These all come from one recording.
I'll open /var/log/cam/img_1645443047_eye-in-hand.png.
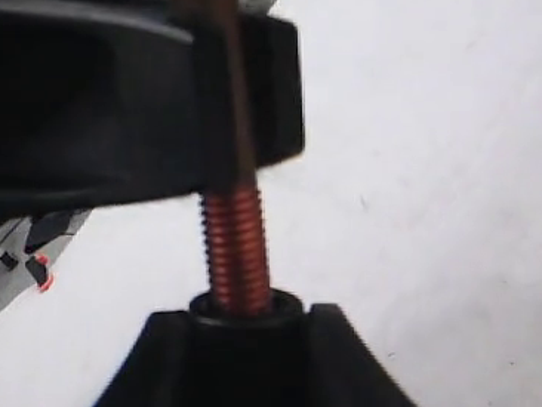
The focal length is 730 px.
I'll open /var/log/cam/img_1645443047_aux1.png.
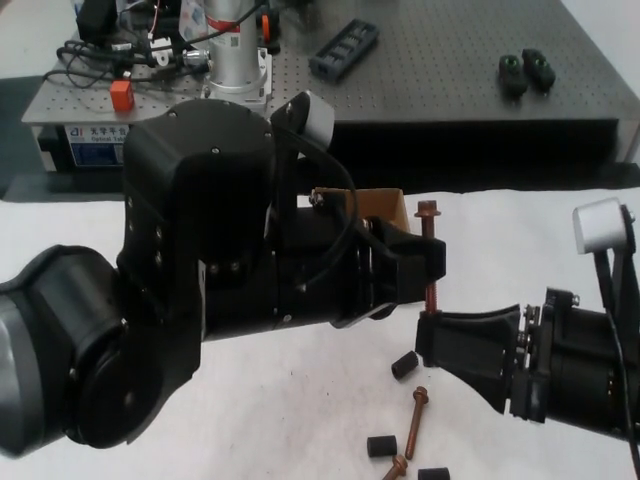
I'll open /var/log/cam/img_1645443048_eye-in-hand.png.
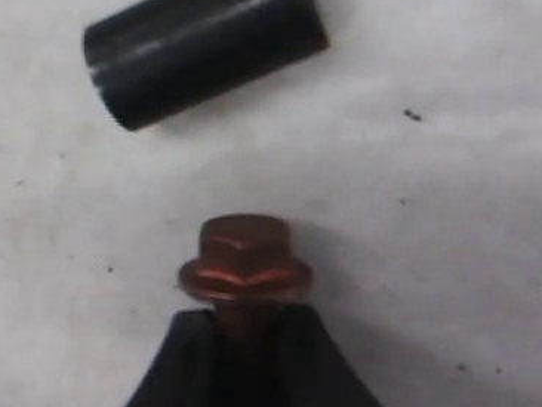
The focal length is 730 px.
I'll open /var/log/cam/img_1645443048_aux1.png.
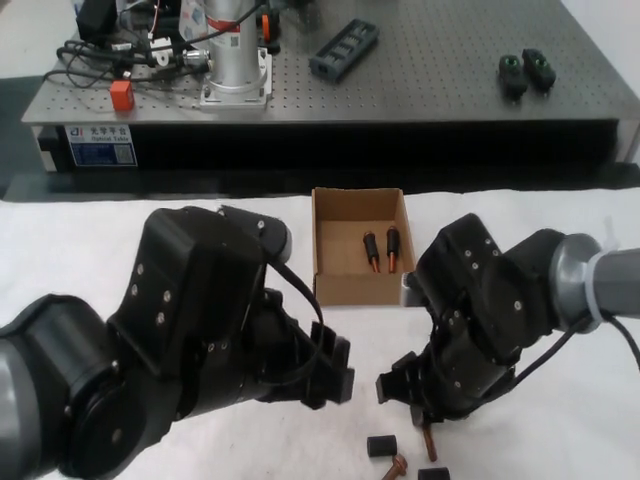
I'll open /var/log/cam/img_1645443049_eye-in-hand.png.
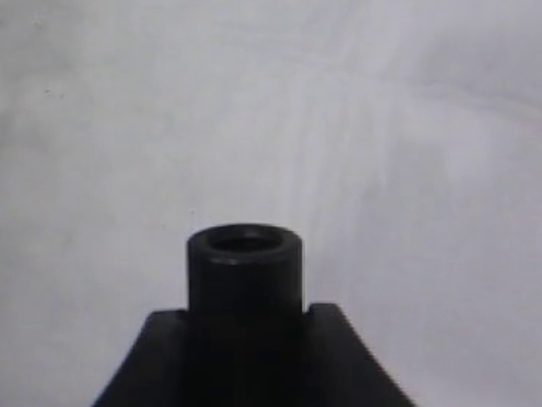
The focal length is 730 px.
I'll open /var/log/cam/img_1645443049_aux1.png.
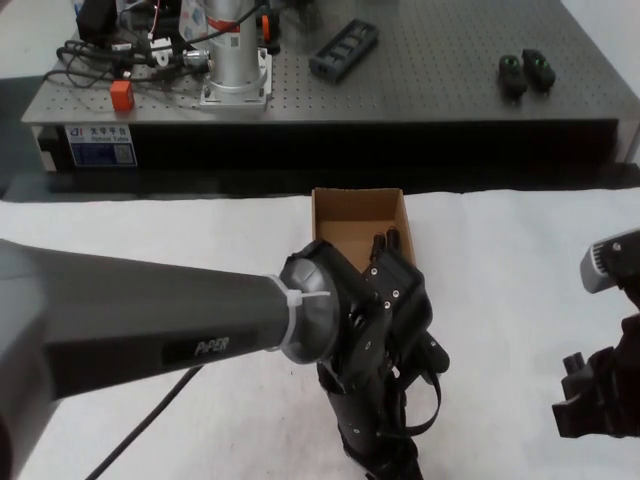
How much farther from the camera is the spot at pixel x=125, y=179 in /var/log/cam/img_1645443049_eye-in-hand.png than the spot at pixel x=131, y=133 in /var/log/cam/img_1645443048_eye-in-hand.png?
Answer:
14.1 centimeters
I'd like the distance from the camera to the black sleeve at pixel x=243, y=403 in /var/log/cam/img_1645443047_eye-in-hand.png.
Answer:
~10.4 centimeters
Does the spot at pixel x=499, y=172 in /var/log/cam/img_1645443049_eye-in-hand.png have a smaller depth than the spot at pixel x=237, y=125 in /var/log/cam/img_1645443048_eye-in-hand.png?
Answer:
nope
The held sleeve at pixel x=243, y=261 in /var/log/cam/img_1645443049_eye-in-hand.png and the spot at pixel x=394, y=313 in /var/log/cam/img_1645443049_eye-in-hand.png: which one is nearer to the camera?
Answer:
the held sleeve at pixel x=243, y=261 in /var/log/cam/img_1645443049_eye-in-hand.png
